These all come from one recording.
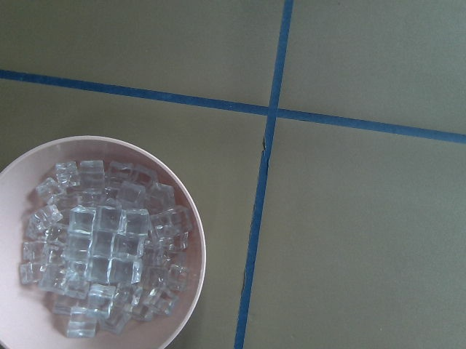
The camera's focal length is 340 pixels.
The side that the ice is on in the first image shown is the left.
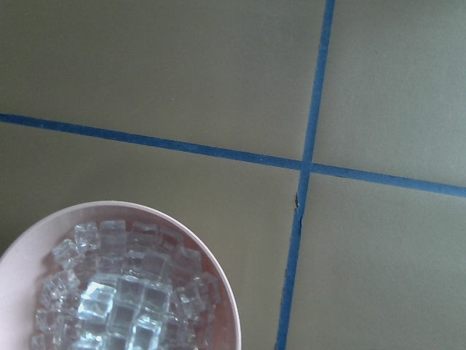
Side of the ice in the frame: left.
